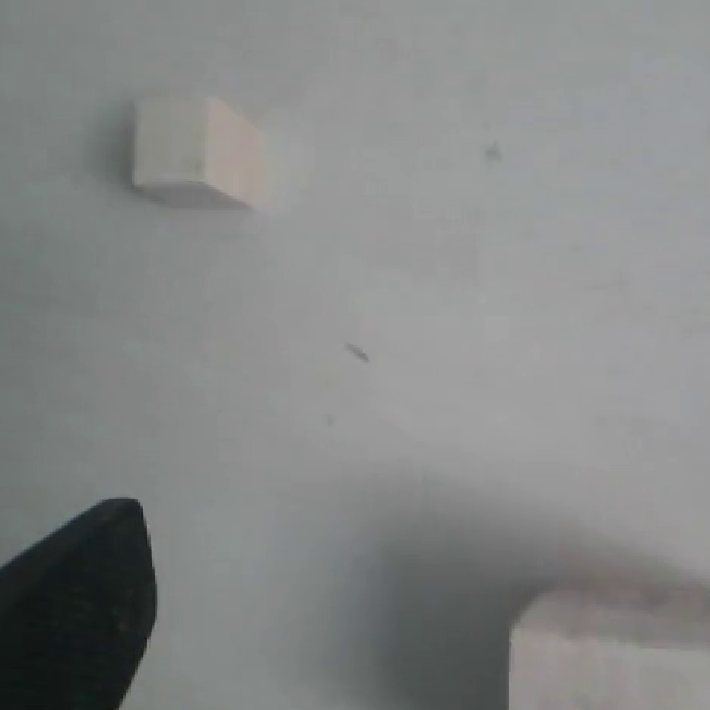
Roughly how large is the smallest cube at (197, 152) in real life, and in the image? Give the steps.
True size ≈ 6.1 cm
Edges: (134, 152), (263, 152)
Apparent size = 263 − 134 = 129 px
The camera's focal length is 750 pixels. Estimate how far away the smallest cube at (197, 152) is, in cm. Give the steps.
Distance from the camera = focal length × true size / apparent size = 750 × 6.1 / 129 = 35.5 cm
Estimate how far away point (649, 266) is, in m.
0.312
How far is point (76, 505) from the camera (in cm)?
39.6
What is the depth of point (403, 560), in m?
0.331
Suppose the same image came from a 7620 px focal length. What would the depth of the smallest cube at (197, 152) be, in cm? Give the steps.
Distance from the camera = focal length × true size / apparent size = 7620 × 6.1 / 129 = 360.3 cm
